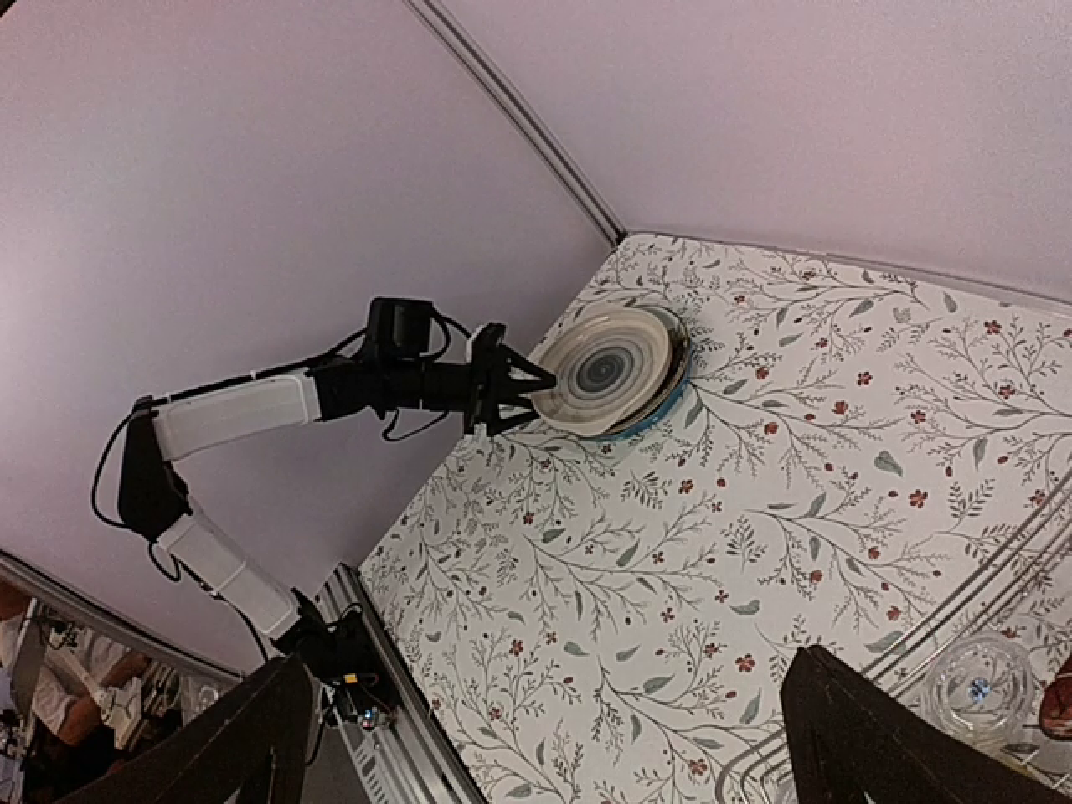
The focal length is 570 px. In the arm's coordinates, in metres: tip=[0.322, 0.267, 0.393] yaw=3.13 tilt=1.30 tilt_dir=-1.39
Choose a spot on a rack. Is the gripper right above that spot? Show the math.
Rack: pixel (995, 595)
Going straight down, the gripper lands at: (855, 770)
Offset right in the image ≈ 0.142 m
Offset up in the image ≈ 0.088 m
Image right, in the arm's axes = (cos(yaw), sin(yaw)) = (cos(3.13), sin(3.13)) = (-1.000, 0.012)
Image up, in the arm's axes = (-sin(yaw), cos(yaw)) = (-0.012, -1.000)
Move = offset right × image right + offset up × image up = 0.142 × (-1.000, 0.012) + 0.088 × (-0.012, -1.000) = (-0.143, -0.086) m
Target = tip + move = (0.322, 0.267) + (-0.143, -0.086) = (0.179, 0.181) m
Length of the move = √((-0.143)² + (-0.086)²) = 0.167 m
Lined up (within 0.02 m)? 0.167 ≥ 0.02, so no
